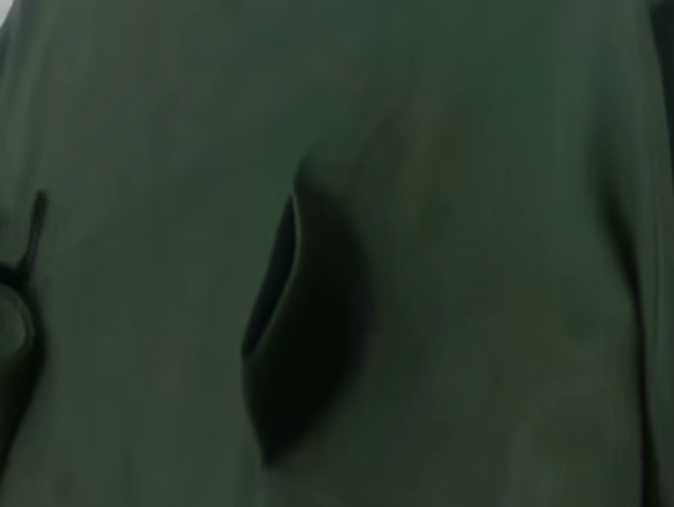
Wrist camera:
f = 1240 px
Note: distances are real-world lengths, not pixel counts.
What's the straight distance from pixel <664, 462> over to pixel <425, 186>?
Straight line: 121 millimeters.
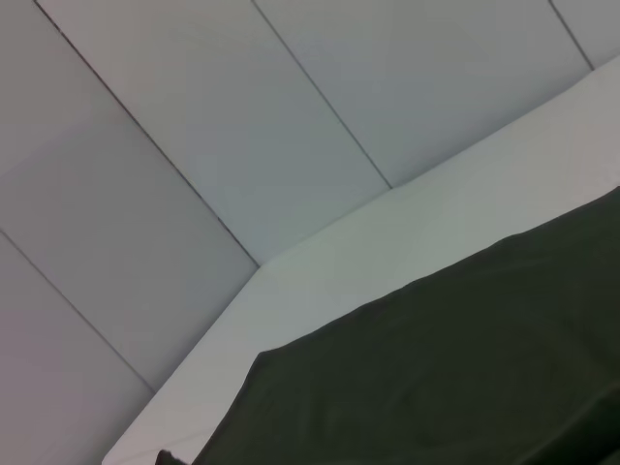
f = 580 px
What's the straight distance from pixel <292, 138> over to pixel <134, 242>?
Straight line: 375 millimeters.
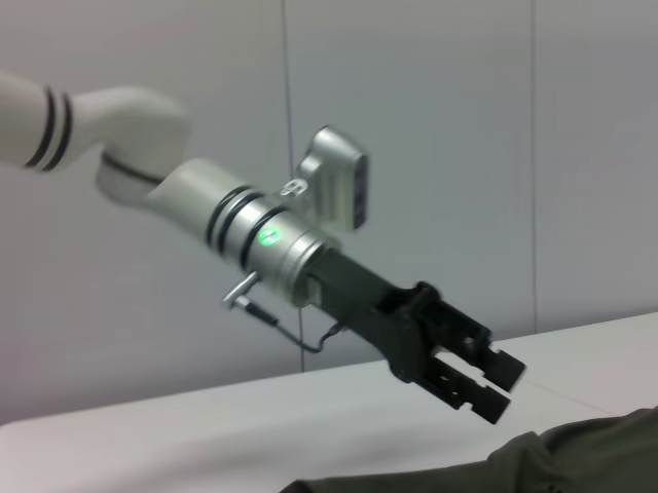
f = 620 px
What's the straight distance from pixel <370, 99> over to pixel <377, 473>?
Straight line: 547 millimeters.
